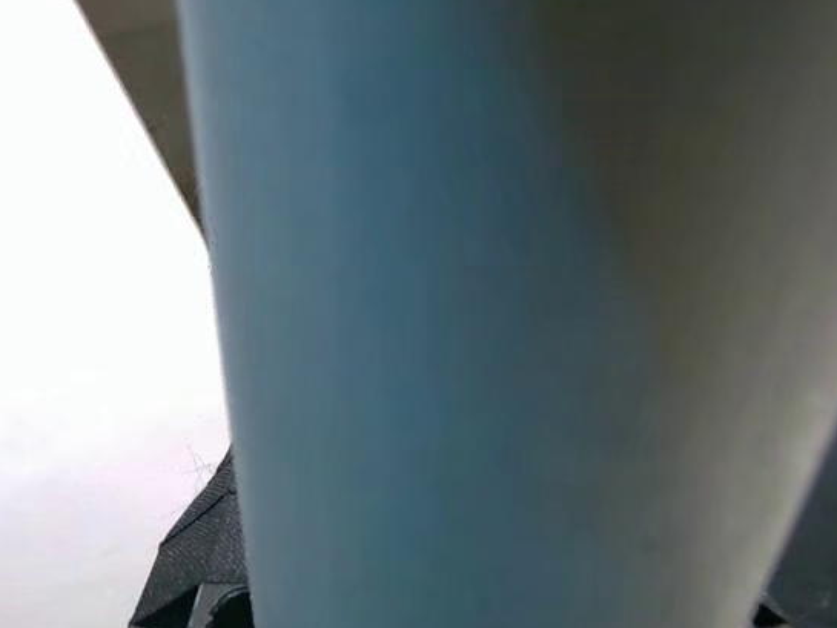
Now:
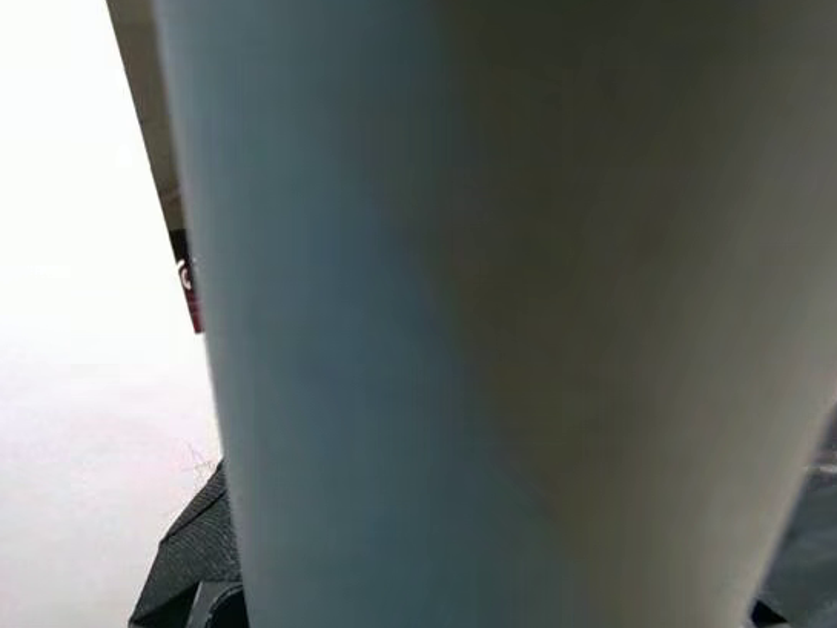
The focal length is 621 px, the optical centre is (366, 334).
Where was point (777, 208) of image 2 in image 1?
out of view
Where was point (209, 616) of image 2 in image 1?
on the gripper
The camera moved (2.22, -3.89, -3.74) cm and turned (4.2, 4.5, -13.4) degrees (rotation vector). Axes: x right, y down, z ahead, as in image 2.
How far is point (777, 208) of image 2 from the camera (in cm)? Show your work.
In image 1: out of view, so can't triangulate
Estimated depth ≈ 4.4 cm
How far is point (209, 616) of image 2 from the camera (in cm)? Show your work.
In image 1: it moves with the camera, so can't triangulate
Estimated depth ≈ 6.5 cm
